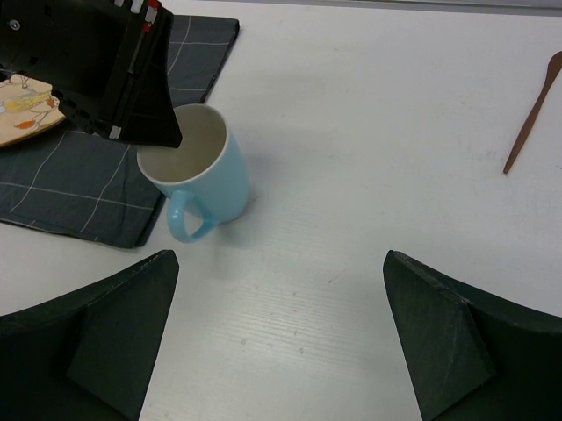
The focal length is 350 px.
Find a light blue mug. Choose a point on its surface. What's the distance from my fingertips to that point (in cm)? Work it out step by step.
Where the fingertips would meet: at (277, 257), depth: about 14.9 cm
Light blue mug: at (202, 175), depth: about 27.2 cm
Forward = object depth - fingertip depth = 27.2 - 14.9 = 12.3 cm
Right of the fingertips: about -5.9 cm
Down from the fingertips: about -4.7 cm
Straight-line distance = sqrt(forward^2 + right^2 + down^2) = sqrt(12.3^2 + (-5.9)^2 + (-4.7)^2) = 14.4 cm
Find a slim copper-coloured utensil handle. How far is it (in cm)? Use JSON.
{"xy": [549, 82], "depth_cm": 39.6}
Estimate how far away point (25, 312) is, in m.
0.081
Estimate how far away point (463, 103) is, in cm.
39.8
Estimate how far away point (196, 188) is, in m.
0.281
